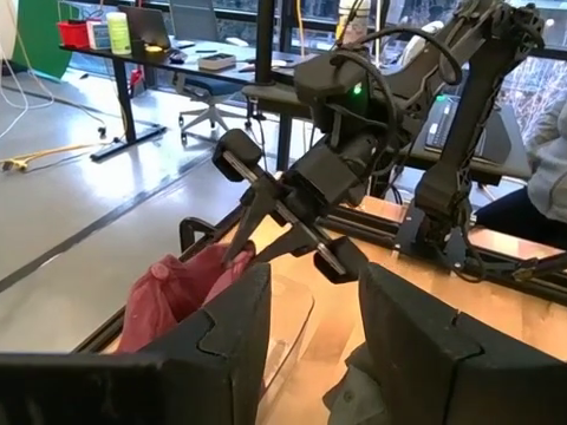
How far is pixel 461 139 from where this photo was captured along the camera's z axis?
0.616 metres

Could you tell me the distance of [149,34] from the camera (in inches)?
97.32

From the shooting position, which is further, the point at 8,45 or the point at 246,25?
the point at 8,45

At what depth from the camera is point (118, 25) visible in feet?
7.494

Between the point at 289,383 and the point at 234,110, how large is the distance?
3.287 meters

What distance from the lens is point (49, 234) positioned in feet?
6.978

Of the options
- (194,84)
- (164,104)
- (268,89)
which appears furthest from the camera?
(164,104)

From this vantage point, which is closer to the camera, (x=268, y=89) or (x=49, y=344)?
(x=268, y=89)

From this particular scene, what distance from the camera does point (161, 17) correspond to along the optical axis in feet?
8.087

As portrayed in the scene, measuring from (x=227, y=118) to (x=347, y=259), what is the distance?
3.347m

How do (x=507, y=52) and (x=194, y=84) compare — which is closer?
(x=507, y=52)

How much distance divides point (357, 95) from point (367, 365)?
25.4 cm

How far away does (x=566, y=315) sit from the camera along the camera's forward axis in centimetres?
63.7

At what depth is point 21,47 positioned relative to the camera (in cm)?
403.9

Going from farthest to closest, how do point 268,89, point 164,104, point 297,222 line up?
point 164,104 → point 268,89 → point 297,222

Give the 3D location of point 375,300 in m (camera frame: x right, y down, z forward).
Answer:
(0.022, 0.021, 0.091)

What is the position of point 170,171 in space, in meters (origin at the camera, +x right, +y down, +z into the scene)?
(-0.859, -0.308, 2.885)

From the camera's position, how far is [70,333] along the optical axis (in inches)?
62.19

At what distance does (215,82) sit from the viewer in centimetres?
324.0

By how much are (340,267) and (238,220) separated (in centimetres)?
43.0

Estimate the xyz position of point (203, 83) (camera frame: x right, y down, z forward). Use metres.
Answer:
(-0.682, -1.100, 3.247)

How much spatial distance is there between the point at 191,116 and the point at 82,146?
106.6 centimetres

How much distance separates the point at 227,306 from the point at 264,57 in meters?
1.132
